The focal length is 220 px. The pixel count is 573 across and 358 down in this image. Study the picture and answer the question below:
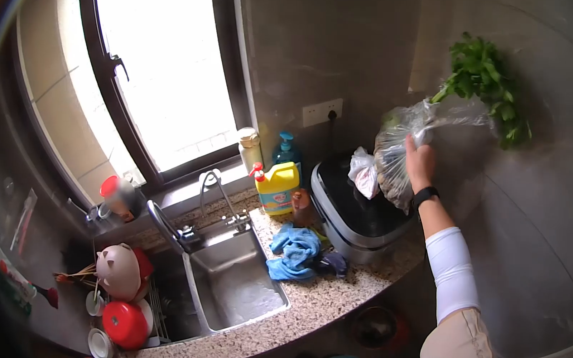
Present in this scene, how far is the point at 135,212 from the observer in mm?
746

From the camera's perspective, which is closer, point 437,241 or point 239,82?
point 437,241

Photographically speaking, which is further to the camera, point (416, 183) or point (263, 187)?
point (263, 187)

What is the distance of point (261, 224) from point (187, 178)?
377 millimetres

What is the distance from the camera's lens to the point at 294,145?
32.58 inches

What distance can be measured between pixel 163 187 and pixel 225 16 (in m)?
0.727

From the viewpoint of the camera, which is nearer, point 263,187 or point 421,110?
point 421,110

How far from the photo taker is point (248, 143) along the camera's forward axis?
771 mm

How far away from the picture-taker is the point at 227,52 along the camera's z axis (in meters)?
0.635

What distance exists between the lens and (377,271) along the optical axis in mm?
645

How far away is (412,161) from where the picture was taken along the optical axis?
41.5cm

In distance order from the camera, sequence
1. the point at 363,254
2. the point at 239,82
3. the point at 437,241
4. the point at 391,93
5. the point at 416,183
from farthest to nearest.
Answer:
the point at 391,93 > the point at 239,82 > the point at 363,254 > the point at 416,183 > the point at 437,241

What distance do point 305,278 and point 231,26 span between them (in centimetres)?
83.4

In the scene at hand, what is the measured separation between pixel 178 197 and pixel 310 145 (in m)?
0.573

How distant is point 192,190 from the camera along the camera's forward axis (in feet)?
2.808

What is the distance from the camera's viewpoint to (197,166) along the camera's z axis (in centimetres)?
86.9

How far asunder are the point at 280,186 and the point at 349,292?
41.9cm

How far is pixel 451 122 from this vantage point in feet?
1.172

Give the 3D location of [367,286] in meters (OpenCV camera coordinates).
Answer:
(0.252, 0.352, 0.619)

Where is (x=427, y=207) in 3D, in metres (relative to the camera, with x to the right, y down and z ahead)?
(0.274, 0.058, 0.364)

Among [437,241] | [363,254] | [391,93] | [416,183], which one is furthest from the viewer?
[391,93]

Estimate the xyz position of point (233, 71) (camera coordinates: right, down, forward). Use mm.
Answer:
(-190, -367, 682)

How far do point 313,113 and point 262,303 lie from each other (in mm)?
794
